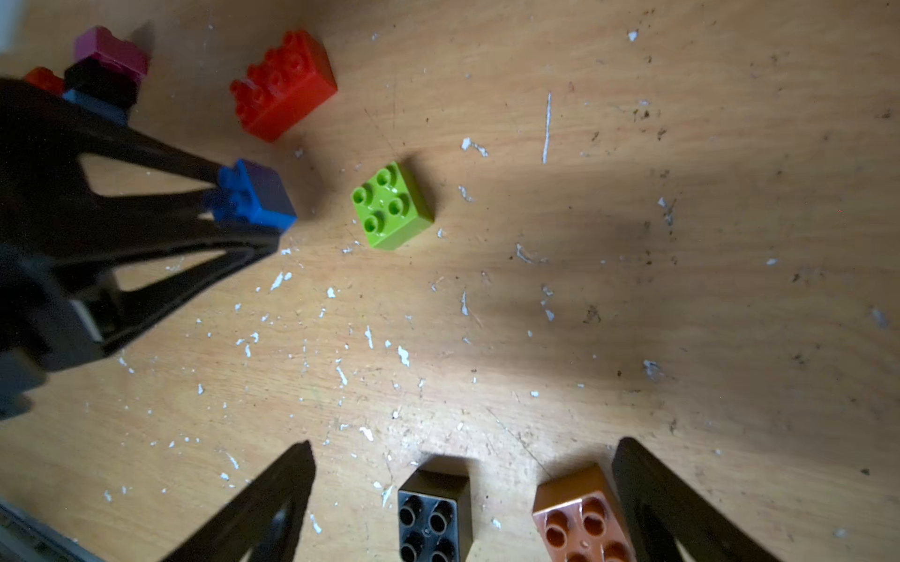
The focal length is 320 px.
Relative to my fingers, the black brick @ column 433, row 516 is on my left.
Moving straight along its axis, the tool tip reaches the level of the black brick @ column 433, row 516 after 2 cm.
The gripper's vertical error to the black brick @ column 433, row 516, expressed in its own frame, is 7 cm down.
